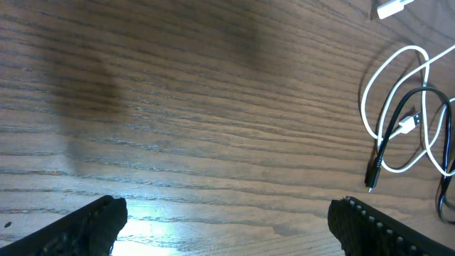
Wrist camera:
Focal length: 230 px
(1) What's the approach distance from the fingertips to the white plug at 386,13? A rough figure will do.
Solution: Looks like 6 inches.
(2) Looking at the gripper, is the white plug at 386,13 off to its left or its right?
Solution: Right.
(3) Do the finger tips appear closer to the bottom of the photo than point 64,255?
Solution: No.
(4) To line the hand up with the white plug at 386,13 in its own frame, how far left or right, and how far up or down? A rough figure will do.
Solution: Move the gripper 5 inches right and 3 inches up.
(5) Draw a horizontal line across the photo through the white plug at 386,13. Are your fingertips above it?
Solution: No.
